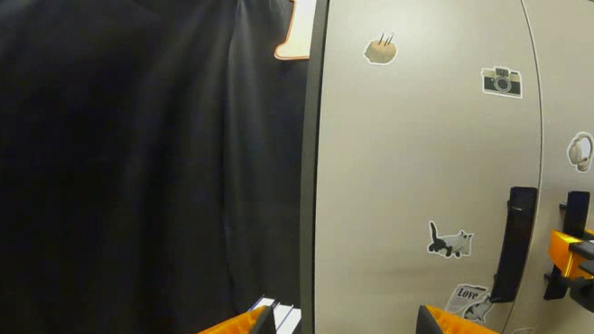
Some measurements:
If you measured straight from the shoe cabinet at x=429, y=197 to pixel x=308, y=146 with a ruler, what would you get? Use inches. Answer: About 5.3 inches
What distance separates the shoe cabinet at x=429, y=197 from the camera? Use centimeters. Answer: About 25.9 centimeters
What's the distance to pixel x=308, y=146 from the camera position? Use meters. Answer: About 0.292 meters
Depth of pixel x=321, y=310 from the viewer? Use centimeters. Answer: About 29.8 centimeters
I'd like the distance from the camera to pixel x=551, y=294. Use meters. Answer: About 0.190 meters
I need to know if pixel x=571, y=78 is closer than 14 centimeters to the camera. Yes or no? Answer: No
